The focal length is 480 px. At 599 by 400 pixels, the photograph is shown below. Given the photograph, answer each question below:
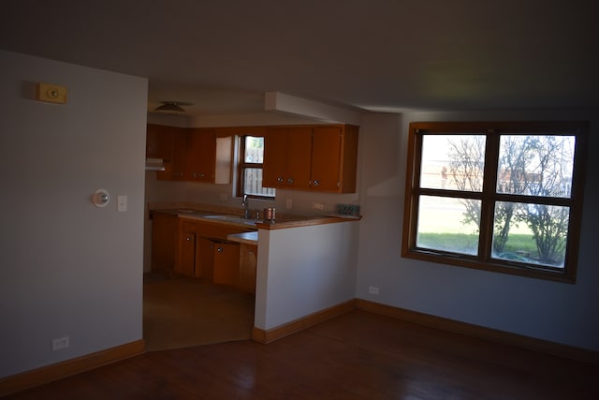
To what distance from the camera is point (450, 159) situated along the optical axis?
5.02 meters

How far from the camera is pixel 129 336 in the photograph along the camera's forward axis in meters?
3.88

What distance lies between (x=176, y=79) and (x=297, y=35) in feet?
5.84

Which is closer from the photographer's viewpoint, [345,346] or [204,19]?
[204,19]

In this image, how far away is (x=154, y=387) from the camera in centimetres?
338

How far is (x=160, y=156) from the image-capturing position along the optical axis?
677 centimetres

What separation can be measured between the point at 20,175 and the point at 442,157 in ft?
12.7

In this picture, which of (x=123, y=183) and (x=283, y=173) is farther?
(x=283, y=173)

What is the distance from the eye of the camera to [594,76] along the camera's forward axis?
296cm

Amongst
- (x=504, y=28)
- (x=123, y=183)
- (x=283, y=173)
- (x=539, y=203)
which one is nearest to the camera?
(x=504, y=28)

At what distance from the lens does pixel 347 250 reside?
5.42 metres

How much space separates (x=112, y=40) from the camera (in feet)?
8.71

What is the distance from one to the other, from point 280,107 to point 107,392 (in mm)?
2587

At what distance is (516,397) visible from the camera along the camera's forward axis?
11.6 feet

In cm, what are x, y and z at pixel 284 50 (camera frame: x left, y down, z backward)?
(8, -83, -268)

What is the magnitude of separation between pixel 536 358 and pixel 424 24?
3.52m

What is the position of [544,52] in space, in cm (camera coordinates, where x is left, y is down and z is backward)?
(-125, -75, -247)

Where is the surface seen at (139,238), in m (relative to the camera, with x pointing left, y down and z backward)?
(1.30, 0.31, -3.92)

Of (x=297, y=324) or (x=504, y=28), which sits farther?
(x=297, y=324)

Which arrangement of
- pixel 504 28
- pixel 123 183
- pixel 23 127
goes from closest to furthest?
pixel 504 28, pixel 23 127, pixel 123 183

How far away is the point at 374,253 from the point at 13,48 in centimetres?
394

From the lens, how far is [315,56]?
2.79 m

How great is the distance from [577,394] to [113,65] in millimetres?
4150
